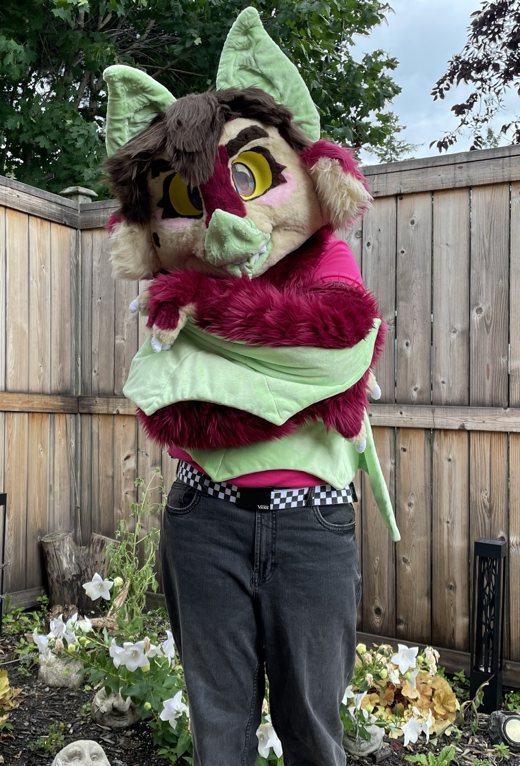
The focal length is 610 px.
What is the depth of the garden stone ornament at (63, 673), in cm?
259.4
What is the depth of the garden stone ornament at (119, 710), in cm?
227.1
